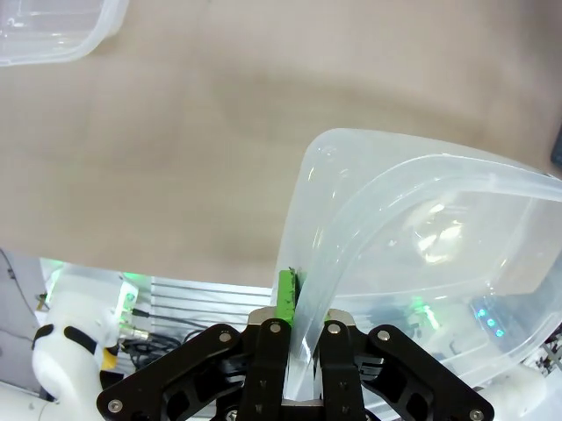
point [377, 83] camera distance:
32.3 cm
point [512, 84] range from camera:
34.3 cm
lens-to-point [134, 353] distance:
63.2 cm
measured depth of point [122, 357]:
64.7 cm
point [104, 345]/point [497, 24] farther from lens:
Point [104, 345]
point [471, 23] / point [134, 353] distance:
87.1 cm
